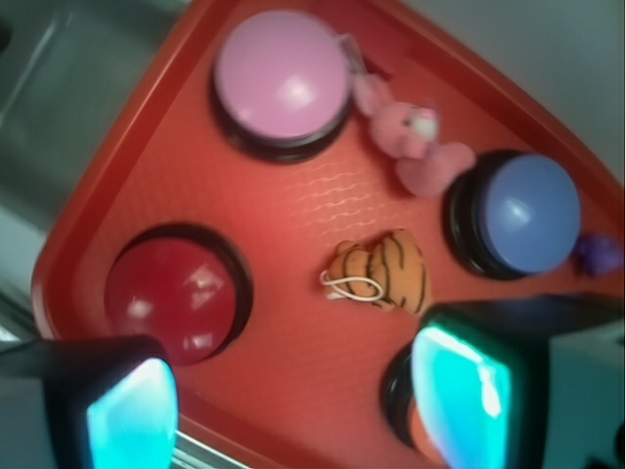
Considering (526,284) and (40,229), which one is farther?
(526,284)

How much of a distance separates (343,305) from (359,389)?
60 millimetres

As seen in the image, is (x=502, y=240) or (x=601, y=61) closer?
(x=502, y=240)

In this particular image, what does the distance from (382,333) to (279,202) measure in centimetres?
11.2

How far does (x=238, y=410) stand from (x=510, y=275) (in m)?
0.20

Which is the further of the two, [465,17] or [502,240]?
[465,17]

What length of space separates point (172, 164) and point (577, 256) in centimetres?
29.8

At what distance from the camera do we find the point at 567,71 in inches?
8.99

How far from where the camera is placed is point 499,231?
18.9 centimetres

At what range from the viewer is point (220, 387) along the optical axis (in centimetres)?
20.9

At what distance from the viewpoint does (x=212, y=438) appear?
197 mm

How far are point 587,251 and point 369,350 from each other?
0.18 metres

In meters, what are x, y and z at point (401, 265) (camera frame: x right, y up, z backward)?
(0.056, -0.014, -0.174)

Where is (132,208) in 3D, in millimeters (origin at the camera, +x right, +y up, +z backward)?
(-103, 19, -199)

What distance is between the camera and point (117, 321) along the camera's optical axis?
0.552 ft

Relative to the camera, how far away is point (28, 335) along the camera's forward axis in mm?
191

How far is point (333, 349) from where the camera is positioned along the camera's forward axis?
0.705 ft

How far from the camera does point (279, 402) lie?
0.698 ft

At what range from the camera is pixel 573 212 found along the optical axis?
189 mm

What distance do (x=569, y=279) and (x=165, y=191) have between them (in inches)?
11.70

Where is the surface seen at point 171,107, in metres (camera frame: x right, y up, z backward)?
(-0.079, 0.083, -0.200)
